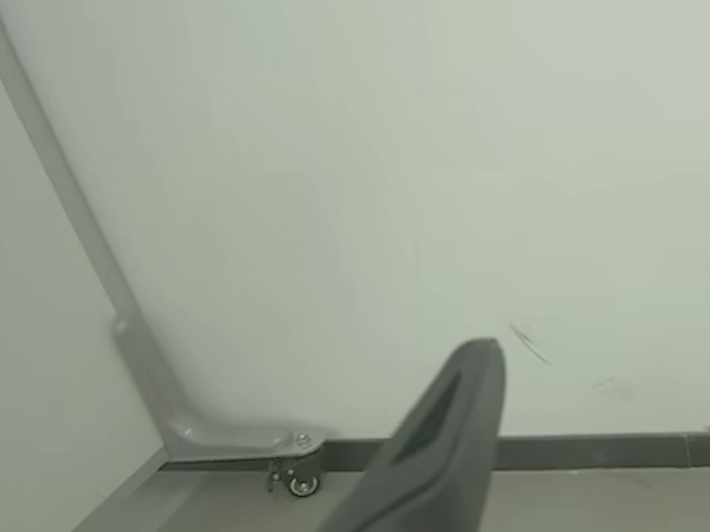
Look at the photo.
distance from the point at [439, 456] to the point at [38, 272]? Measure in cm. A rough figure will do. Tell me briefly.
I'd say 100 cm.

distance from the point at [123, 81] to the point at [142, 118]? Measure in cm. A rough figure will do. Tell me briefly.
I'd say 4 cm.

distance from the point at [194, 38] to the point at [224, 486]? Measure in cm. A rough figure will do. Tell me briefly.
I'd say 57 cm.

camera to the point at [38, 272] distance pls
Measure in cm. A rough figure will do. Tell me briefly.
Maybe 103 cm.

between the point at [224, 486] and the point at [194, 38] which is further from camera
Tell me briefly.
Looks like the point at [224, 486].

